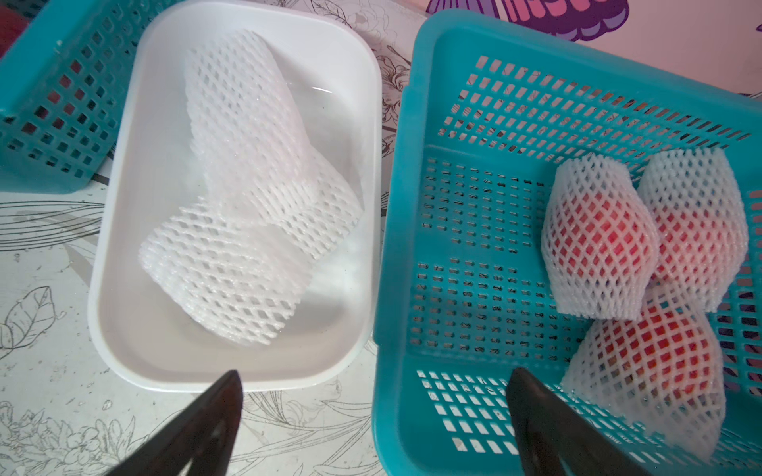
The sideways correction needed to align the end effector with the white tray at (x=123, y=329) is six inches left.
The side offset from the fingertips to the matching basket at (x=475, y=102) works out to three inches right.
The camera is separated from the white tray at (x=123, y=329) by six inches.
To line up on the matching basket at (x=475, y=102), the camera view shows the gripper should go up.
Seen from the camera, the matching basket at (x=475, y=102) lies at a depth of nine inches.
